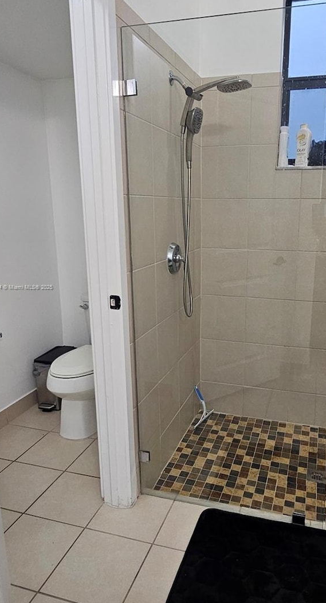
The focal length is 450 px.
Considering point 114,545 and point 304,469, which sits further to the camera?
point 304,469

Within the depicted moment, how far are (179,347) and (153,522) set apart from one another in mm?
875

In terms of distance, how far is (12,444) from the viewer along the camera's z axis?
2551mm

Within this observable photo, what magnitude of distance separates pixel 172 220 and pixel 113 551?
57.6 inches

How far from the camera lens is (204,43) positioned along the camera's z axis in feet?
8.20

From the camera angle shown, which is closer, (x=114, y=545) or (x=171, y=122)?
(x=114, y=545)

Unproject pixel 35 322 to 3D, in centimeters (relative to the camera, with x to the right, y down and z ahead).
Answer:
(-85, 14, 298)

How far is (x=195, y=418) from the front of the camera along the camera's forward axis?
270 centimetres

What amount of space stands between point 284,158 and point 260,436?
1531 millimetres

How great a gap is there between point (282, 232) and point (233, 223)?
0.28 m

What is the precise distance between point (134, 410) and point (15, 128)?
1870mm

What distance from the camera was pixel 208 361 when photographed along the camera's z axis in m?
2.77

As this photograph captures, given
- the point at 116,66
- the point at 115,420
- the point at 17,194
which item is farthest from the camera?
the point at 17,194

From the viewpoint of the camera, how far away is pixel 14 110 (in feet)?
8.74

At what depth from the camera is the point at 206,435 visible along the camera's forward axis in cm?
256

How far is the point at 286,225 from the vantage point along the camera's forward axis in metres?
2.43

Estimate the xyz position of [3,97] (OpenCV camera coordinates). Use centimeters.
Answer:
(-93, -119, 257)

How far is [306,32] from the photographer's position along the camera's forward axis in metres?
2.25

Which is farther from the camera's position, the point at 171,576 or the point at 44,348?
the point at 44,348

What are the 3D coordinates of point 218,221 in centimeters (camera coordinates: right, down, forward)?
(32, -46, 257)

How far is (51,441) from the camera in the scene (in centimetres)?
258

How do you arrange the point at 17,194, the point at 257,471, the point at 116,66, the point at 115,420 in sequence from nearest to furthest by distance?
the point at 116,66 → the point at 115,420 → the point at 257,471 → the point at 17,194

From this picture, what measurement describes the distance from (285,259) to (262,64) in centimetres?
106
